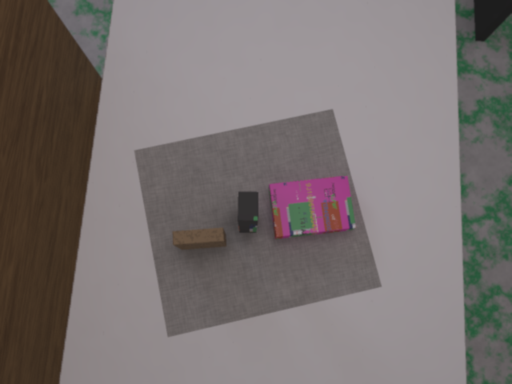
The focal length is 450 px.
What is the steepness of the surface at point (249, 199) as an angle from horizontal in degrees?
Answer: 0 deg
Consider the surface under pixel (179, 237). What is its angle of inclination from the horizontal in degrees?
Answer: 0 deg
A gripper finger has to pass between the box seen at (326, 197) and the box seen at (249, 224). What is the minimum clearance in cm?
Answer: 2.3 cm
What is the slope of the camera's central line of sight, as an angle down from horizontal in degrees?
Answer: 78 deg
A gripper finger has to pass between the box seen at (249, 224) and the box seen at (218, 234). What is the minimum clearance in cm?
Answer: 2.1 cm
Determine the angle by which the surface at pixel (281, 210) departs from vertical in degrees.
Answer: 90 deg
